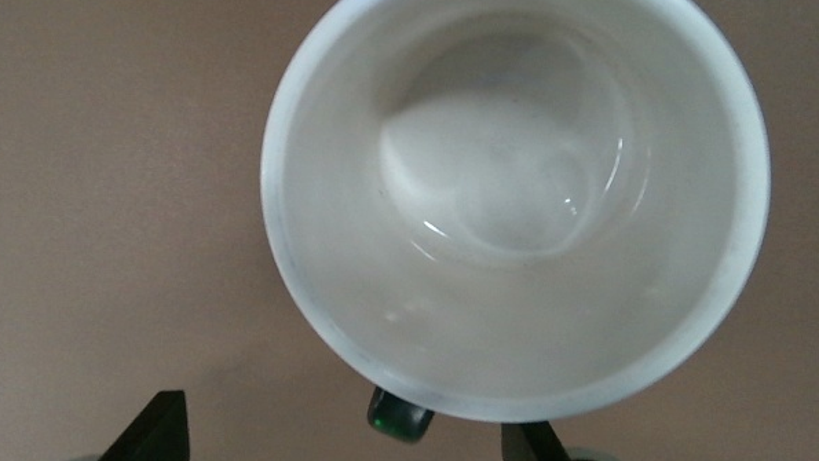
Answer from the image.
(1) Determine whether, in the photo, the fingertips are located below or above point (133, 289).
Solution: Below.
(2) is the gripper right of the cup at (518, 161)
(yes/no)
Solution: No.
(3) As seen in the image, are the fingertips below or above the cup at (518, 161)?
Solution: Below.
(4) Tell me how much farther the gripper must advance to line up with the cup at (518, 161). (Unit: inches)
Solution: Around 0.5 inches.
